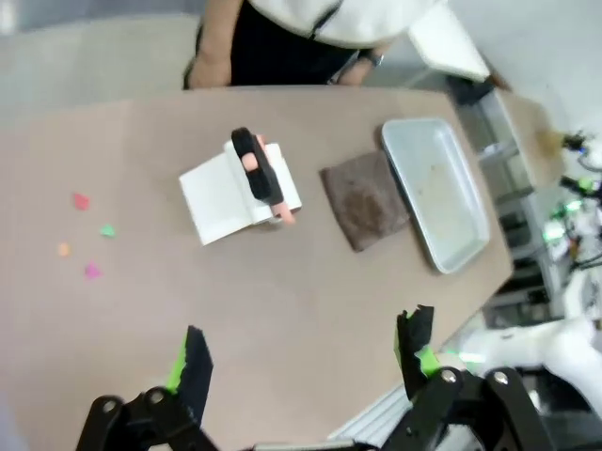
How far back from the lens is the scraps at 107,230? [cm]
38.4 centimetres.
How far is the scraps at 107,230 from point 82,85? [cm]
119.3 centimetres.
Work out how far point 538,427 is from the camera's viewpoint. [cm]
6.5 centimetres.
